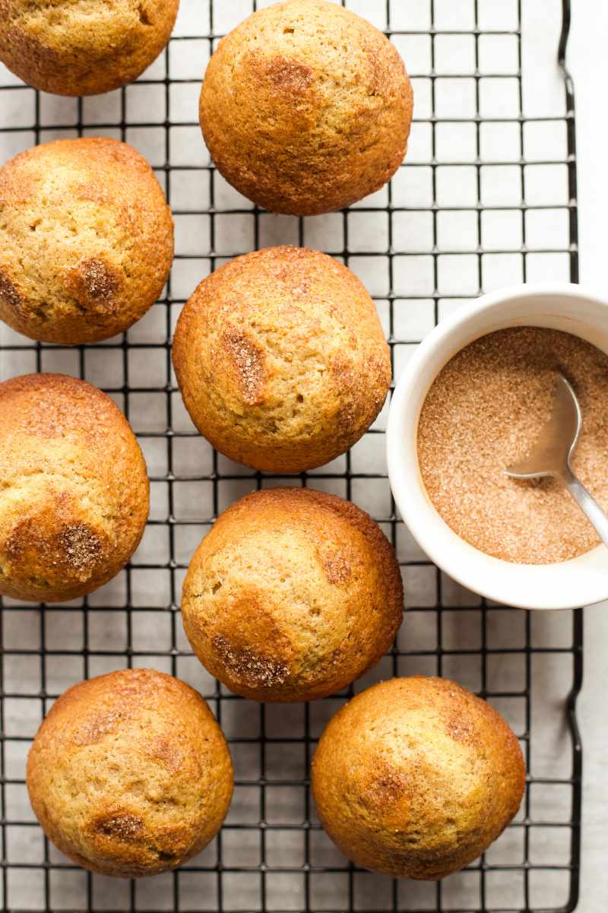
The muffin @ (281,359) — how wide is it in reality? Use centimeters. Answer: 6.8 centimeters.
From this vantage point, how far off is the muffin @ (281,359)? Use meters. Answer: 0.405 meters.
